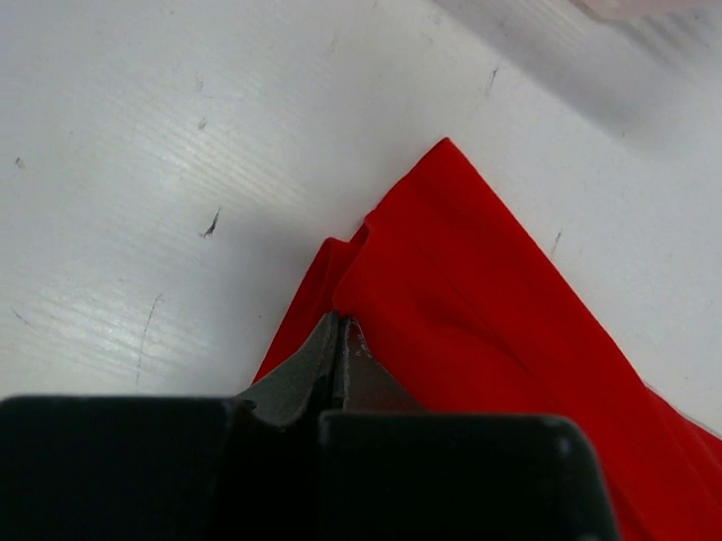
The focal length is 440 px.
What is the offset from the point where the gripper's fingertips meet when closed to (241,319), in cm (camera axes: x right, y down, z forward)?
(-4.3, 0.2, 3.6)

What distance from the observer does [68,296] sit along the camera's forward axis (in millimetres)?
167

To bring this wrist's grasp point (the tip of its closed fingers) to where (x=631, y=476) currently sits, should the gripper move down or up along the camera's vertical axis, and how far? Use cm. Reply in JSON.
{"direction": "down", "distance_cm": 10.6}

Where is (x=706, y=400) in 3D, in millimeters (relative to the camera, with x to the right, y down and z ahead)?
(210, 77, 264)

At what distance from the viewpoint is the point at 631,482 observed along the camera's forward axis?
266 mm

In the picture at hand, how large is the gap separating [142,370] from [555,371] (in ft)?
0.660

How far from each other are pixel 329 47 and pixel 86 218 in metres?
0.119

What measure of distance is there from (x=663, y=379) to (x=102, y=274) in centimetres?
29.5

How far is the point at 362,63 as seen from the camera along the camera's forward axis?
7.43 inches

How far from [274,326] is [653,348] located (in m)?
0.213

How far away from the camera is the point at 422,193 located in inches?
7.93

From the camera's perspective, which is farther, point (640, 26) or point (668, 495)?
point (668, 495)

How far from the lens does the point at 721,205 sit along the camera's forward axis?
0.253m

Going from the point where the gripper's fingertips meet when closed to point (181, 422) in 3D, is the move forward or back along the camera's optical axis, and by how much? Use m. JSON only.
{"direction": "back", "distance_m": 0.116}

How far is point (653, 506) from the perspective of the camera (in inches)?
10.69

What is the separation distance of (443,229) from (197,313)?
0.377 ft

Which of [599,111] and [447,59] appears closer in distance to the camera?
[447,59]

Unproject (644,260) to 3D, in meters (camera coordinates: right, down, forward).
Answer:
(0.157, -0.007, 0.241)

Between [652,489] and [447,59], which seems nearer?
[447,59]

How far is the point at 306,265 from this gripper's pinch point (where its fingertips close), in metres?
0.049

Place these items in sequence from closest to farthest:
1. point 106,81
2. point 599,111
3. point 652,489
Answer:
point 106,81
point 599,111
point 652,489

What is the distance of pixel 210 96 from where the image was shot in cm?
17.4

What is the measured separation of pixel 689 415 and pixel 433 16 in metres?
0.267

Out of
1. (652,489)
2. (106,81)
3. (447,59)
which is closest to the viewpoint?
(106,81)

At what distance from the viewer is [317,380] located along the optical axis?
0.090m

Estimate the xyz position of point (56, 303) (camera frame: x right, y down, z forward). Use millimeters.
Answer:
(-115, 12, 167)

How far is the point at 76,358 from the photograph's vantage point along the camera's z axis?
0.170m
